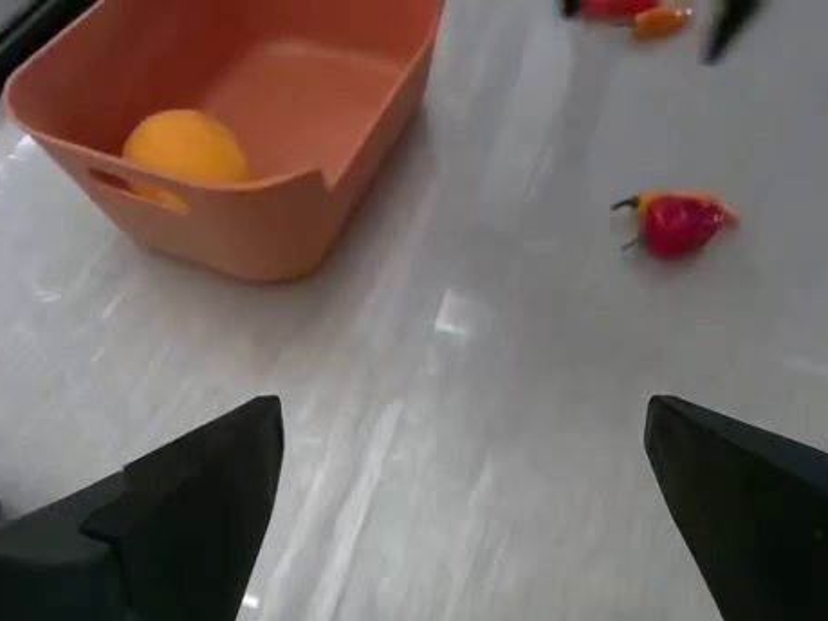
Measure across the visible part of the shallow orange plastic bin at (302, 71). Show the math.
Real size ~ 15.7 cm
Edge pixels: (36, 139), (394, 139)
Apparent size = 394 - 36 = 358 px
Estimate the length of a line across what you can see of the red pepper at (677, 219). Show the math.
Real size ~ 4.3 cm
Edge pixels: (639, 232), (723, 204)
Apparent size = sqrt((723 - 639)**2 + (232 - 204)**2) = 89 px
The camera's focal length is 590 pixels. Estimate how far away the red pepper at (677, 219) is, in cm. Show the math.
Depth = focal length * real size / apparent size = 590 * 4.3 / 89 = 28.5 cm
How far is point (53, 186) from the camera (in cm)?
32.2
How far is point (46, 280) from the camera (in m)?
0.29
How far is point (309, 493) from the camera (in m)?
0.23
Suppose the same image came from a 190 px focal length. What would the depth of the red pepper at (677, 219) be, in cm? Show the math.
Depth = focal length * real size / apparent size = 190 * 4.3 / 89 = 9.2 cm
